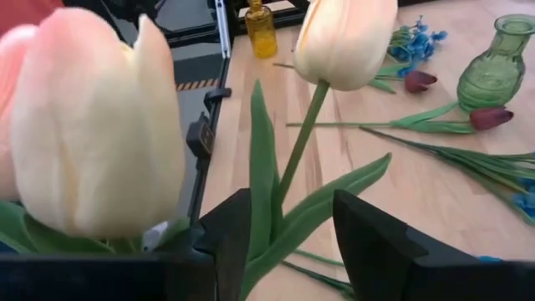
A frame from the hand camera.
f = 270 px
Is the robot hand farther left than the dark red tulip near (489, 117)?
A: No
B: Yes
B: Yes
would the cream-yellow tulip near (97, 142) travel farther from the camera or closer to it on its way to the green vase?
A: farther
B: closer
A: farther
Moving the cream-yellow tulip near (97, 142) horizontally to reach the green vase: right or left?
A: right
B: left
A: right
in the photo, does the green vase have to go down or up to get to the cream-yellow tulip near (97, 142)?
A: up
B: down
B: down
Is the dark red tulip near (489, 117) farther from the camera or closer to it than the cream-yellow tulip near (97, 142)?
A: closer
B: farther
B: farther
